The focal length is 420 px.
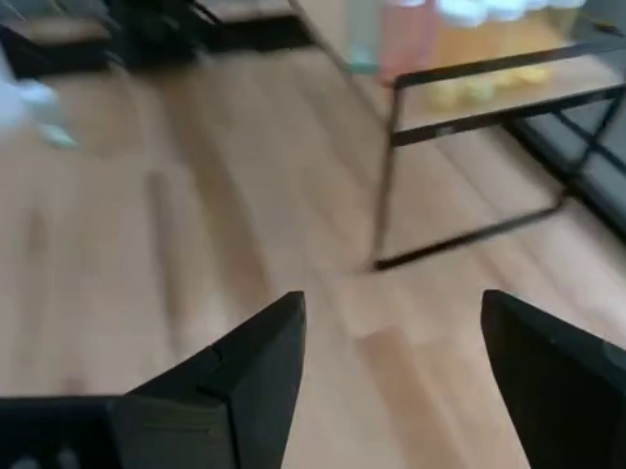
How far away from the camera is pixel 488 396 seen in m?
0.29

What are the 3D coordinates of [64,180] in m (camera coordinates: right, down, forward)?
(-0.246, -0.054, 0.451)

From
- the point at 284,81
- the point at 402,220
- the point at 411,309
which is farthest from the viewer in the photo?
the point at 284,81

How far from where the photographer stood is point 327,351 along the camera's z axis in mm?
317

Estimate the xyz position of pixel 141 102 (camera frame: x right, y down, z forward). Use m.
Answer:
(-0.207, -0.162, 0.540)

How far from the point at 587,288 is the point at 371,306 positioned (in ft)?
0.62

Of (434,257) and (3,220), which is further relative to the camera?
(3,220)

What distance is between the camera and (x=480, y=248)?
373mm

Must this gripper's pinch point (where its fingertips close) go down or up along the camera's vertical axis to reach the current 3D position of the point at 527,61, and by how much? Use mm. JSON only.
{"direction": "up", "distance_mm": 122}

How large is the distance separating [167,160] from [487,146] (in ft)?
1.16

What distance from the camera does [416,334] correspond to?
1.054 ft

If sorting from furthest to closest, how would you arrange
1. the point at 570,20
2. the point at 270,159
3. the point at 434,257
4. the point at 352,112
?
the point at 352,112 → the point at 270,159 → the point at 434,257 → the point at 570,20

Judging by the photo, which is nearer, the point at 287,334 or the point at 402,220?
the point at 287,334

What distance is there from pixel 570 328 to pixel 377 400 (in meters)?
0.24

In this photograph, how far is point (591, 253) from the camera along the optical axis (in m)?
0.36

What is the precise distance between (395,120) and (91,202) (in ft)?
1.05

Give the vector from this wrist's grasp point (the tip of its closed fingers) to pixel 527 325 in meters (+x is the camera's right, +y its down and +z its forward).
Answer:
(0.019, -0.001, -0.029)

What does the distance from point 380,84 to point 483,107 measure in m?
0.07

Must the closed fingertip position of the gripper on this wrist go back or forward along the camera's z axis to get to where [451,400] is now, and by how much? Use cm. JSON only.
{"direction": "forward", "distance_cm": 17.9}

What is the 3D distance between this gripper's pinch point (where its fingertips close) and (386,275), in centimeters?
25.5

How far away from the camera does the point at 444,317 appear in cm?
32.9

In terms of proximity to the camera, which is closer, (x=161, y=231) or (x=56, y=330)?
(x=56, y=330)

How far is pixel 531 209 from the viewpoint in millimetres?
403

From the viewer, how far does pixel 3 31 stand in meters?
0.53

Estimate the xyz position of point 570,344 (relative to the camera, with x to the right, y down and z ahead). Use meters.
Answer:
(0.045, 0.019, 0.069)

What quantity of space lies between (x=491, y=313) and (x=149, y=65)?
60.7 centimetres

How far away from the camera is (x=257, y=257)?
0.38 meters
